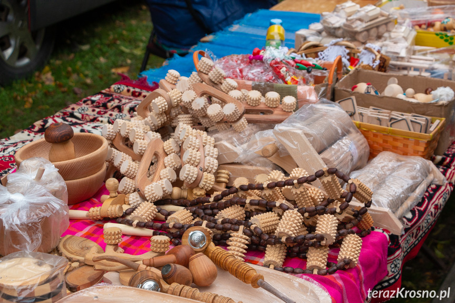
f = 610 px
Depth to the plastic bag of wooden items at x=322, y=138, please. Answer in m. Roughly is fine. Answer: approximately 1.41 meters
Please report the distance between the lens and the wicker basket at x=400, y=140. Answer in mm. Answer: approximately 1558 millimeters
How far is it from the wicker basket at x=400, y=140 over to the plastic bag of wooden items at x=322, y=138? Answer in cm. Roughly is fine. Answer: approximately 26 centimeters
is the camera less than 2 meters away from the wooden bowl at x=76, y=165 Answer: yes
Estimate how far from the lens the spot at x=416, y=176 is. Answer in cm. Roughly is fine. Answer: approximately 147 centimeters
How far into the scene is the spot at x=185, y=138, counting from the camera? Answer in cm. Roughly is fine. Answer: approximately 141 centimeters
